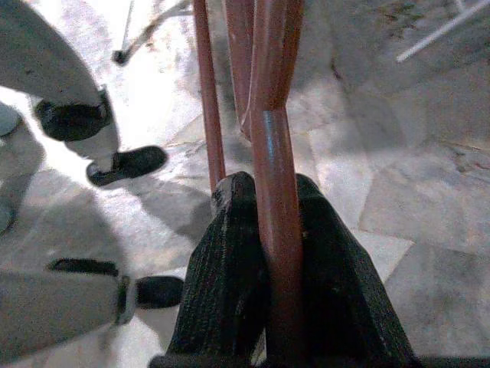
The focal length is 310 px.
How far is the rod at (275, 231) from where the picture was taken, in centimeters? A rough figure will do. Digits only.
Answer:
6
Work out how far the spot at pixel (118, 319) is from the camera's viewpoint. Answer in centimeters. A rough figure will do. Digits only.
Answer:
40
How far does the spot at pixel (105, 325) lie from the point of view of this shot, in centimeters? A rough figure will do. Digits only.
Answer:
37
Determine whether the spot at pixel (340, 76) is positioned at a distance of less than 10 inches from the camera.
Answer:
No.
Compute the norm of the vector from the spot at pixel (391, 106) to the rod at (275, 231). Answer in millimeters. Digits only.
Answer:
931
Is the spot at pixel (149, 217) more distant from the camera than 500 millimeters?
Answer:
Yes.
